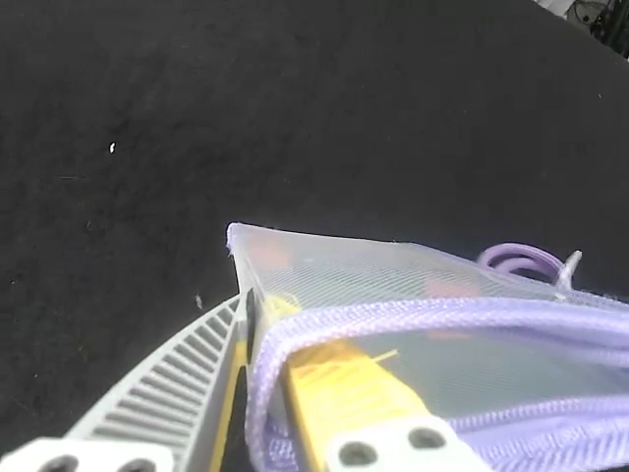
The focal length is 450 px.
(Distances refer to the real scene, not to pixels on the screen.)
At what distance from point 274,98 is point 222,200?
0.077 metres

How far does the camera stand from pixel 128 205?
28.1 cm

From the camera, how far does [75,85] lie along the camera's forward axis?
0.283 meters

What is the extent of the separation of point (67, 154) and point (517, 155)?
304 millimetres

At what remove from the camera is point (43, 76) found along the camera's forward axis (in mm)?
281

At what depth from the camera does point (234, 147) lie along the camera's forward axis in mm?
294

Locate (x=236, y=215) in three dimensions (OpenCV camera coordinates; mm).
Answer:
(-44, -9, 290)

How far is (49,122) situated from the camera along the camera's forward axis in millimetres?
279

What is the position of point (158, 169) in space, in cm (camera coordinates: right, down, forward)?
(-9.2, -3.8, 28.6)

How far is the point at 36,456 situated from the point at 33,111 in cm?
26.8

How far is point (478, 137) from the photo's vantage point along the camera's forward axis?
0.320 metres

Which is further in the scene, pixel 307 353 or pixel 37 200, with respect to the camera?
pixel 37 200

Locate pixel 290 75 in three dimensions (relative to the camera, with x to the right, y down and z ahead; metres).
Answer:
(-0.009, -0.105, 0.304)

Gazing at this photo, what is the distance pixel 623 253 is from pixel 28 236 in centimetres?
40.6

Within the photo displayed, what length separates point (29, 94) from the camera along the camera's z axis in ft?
0.915

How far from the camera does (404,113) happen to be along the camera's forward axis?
0.314m

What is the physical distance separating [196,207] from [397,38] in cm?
18.4

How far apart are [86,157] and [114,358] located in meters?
0.125

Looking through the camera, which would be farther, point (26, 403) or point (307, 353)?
point (26, 403)

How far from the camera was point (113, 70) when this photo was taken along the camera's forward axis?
0.943 feet

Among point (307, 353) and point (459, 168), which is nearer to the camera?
point (307, 353)
